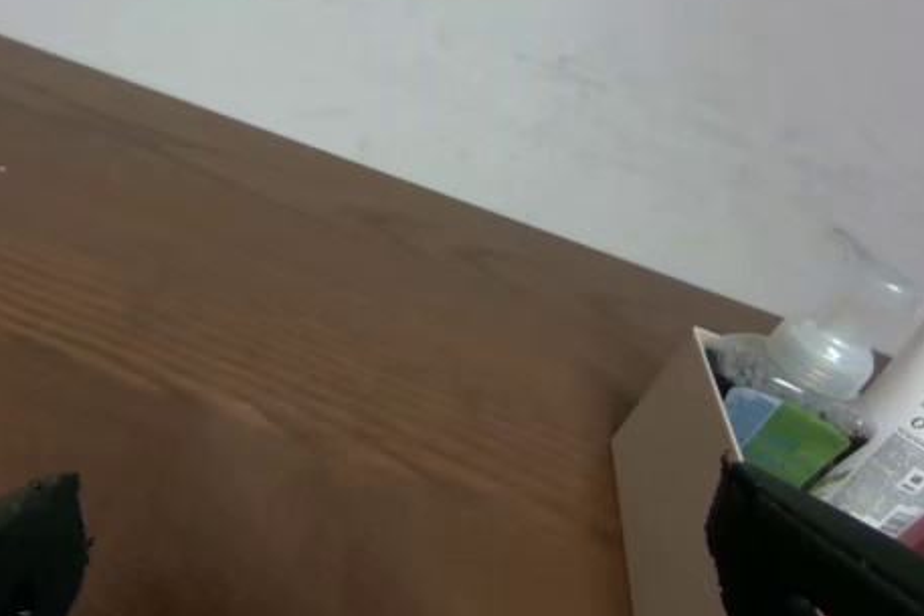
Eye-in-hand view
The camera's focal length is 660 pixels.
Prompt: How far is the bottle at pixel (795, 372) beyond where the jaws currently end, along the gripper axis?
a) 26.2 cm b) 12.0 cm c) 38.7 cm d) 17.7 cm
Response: d) 17.7 cm

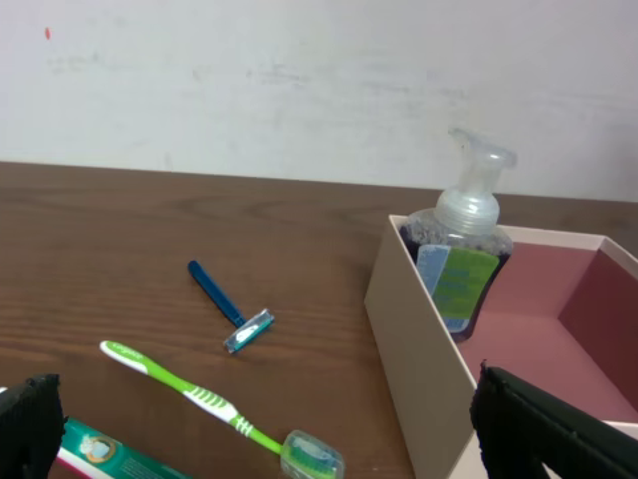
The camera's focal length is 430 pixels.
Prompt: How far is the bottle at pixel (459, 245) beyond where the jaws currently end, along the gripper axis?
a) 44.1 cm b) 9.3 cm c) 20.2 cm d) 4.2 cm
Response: c) 20.2 cm

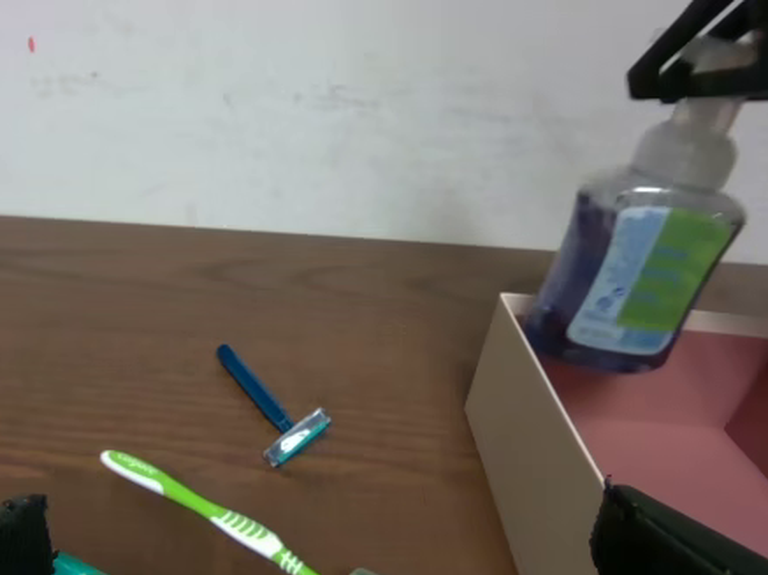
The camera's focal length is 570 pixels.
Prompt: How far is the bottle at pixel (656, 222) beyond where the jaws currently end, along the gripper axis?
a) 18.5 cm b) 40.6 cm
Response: a) 18.5 cm

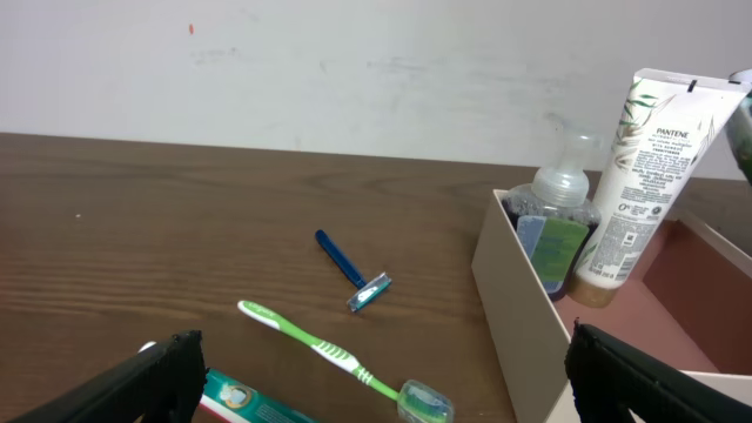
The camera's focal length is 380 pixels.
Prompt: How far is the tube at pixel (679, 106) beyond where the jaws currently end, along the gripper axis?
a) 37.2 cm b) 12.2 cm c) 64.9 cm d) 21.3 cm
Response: d) 21.3 cm

